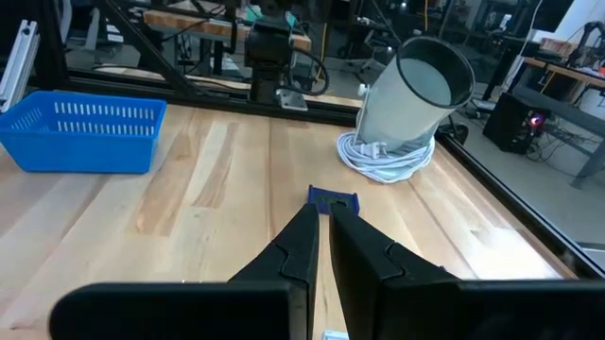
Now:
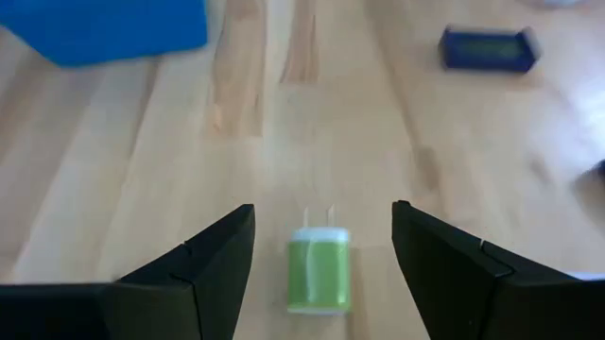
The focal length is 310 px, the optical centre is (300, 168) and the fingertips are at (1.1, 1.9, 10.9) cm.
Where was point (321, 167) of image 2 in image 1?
[206, 262]
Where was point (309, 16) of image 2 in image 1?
[226, 167]
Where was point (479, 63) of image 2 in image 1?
[327, 208]
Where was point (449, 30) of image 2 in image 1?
[312, 185]
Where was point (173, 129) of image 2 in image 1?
[102, 225]
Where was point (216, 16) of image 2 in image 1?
[160, 156]
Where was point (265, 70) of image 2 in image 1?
[184, 195]
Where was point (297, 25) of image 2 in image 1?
[216, 170]
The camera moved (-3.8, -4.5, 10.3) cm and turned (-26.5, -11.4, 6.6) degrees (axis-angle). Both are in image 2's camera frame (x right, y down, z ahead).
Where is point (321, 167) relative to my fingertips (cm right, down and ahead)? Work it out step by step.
Match in image 1: (206, 262)
Lens distortion: small
With the camera's turn undone = (206, 262) rotated by (26.5, 11.4, -6.6) degrees = (276, 121)
Parallax in y = 121 - 167 = -46 px
Pixels from centre = 121 - 168 = -47 px
Depth = (focal length * move down - pixels from centre * move ahead) / parallax = (310 * (-4.5) - (-47) * 10.3) / (-46) = (-1395 - (-484.1)) / (-46) = -910.9 / (-46) = 19.8 cm
Right of the camera = (x - centre x) * depth / focal length = (321 - 300) * 19.8 / 310 = 1.3 cm
Down from the camera = (y - centre y) * depth / focal length = (167 - 168) * 19.8 / 310 = -0.1 cm
From the fingertips = (right, down, depth) - fingertips = (1.3, -0.1, 19.8) - (1.1, 1.9, 10.9) = (0.2, -2.0, 8.9) cm
Would the fingertips close on that exact spot? no
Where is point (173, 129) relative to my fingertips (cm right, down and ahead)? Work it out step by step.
Match in image 1: (102, 225)
Lens distortion: small
With the camera's turn undone = (102, 225) rotated by (26.5, 11.4, -6.6) degrees = (178, 98)
Parallax in y = 98 - 129 = -31 px
Pixels from centre = 98 - 168 = -70 px
Depth = (focal length * move down - pixels from centre * move ahead) / parallax = (310 * (-4.5) - (-70) * 10.3) / (-31) = (-1395 - (-721)) / (-31) = -674 / (-31) = 21.7 cm
Right of the camera = (x - centre x) * depth / focal length = (173 - 300) * 21.7 / 310 = -8.9 cm
Down from the camera = (y - centre y) * depth / focal length = (129 - 168) * 21.7 / 310 = -2.7 cm
From the fingertips = (right, down, depth) - fingertips = (-8.9, -2.7, 21.7) - (1.1, 1.9, 10.9) = (-10.0, -4.6, 10.8) cm
Would the fingertips close on that exact spot? no
